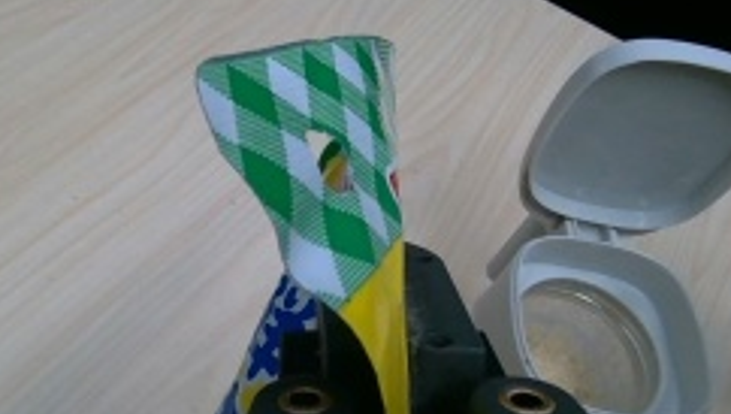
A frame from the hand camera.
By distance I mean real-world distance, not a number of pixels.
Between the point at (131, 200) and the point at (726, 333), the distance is 34.5 cm.
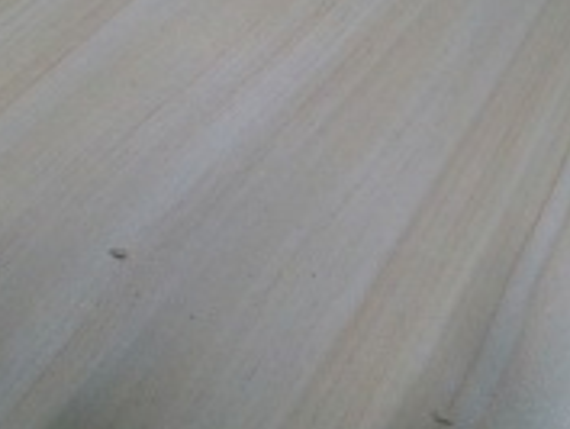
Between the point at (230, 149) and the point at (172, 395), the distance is 5.2 cm.
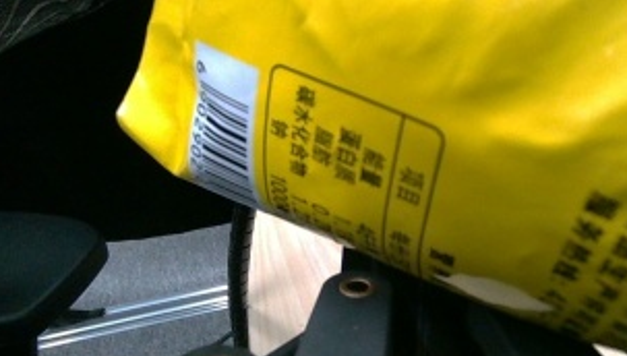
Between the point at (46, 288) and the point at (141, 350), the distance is 93.1 cm.
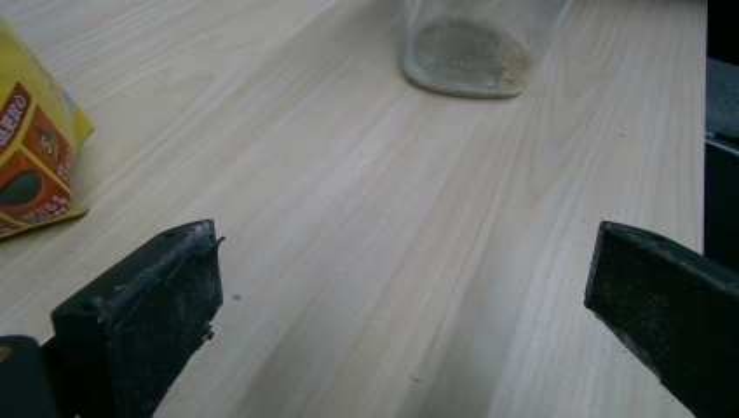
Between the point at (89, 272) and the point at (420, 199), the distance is 12.3 cm.
